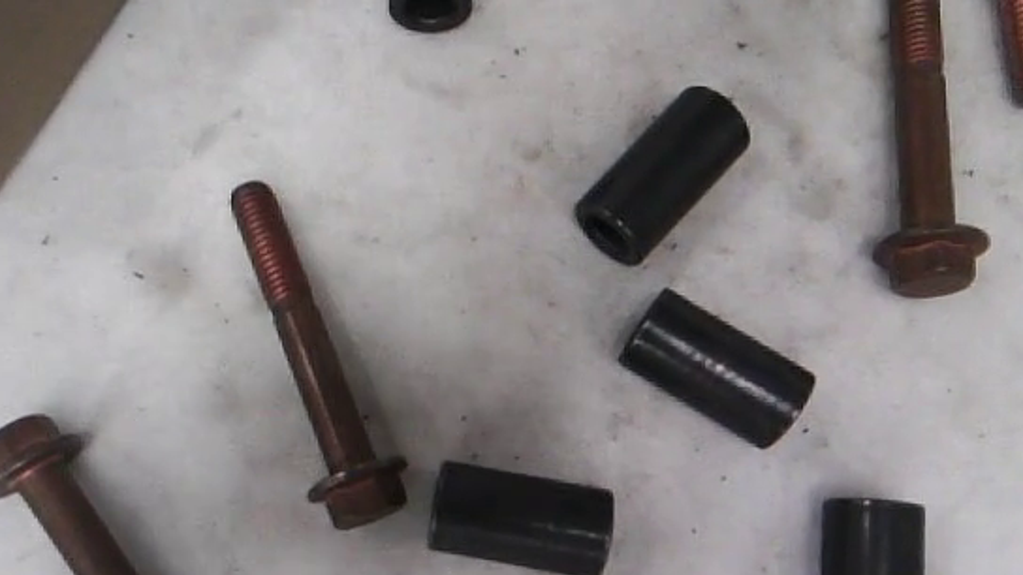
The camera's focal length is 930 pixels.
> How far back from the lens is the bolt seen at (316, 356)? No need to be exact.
18 centimetres
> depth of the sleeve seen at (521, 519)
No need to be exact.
17 centimetres
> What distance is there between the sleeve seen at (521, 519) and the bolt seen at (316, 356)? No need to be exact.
5 centimetres
